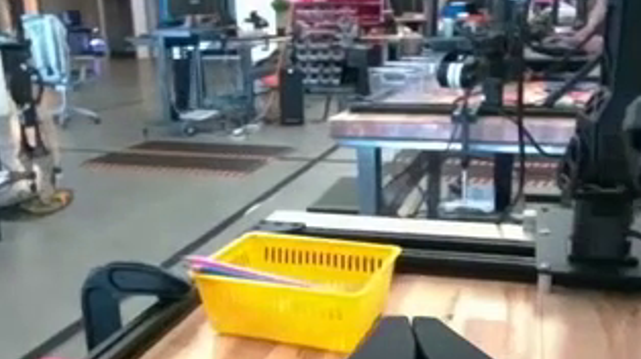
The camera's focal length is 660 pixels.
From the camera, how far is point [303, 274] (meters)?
Roughly 0.613 meters.
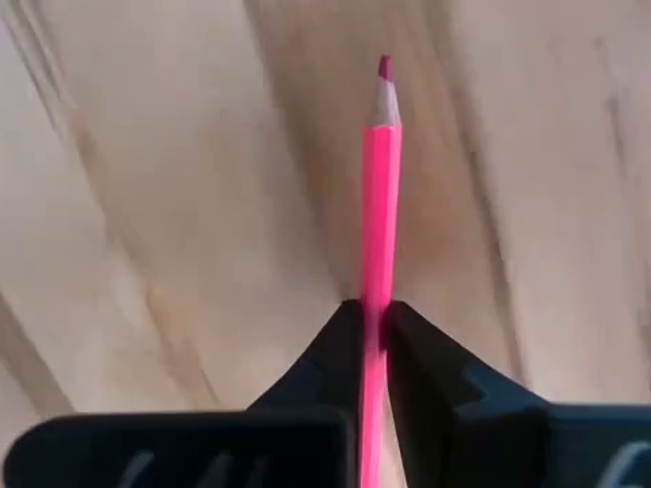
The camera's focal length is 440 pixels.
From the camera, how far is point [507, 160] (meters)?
Roughly 0.103 meters.
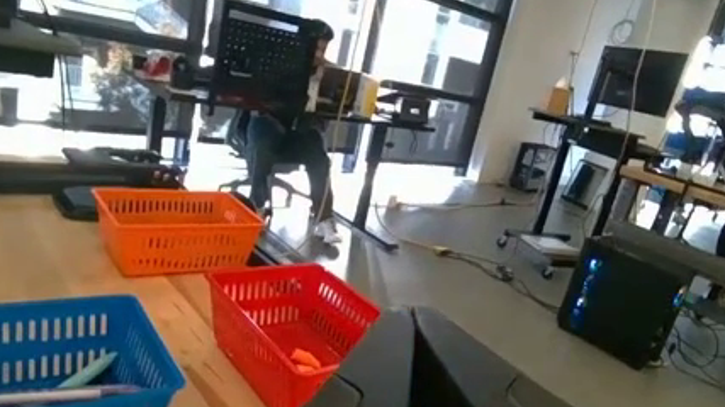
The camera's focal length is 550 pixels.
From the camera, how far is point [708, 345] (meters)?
Roughly 3.056 meters.
